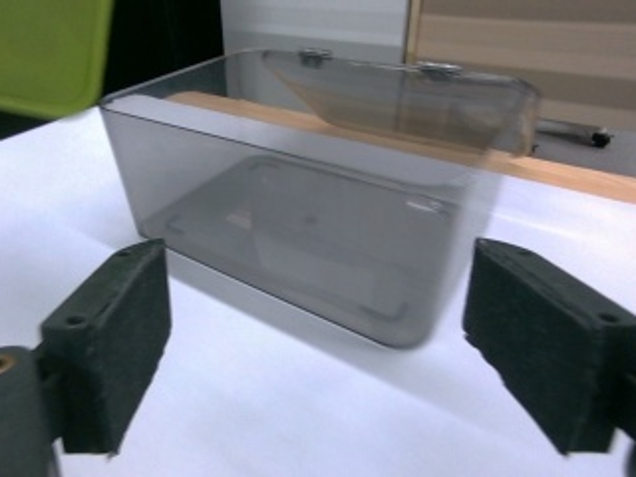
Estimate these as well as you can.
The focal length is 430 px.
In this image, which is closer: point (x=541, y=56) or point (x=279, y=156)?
point (x=279, y=156)
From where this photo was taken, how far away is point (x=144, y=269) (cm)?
8.2 cm
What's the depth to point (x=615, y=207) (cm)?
34.7 cm
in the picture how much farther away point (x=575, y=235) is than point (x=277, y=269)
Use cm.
7.2 cm
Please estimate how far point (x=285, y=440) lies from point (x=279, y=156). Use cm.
12.7 cm
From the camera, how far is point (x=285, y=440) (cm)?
18.9 cm
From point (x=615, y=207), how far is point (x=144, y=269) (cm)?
37.2 cm
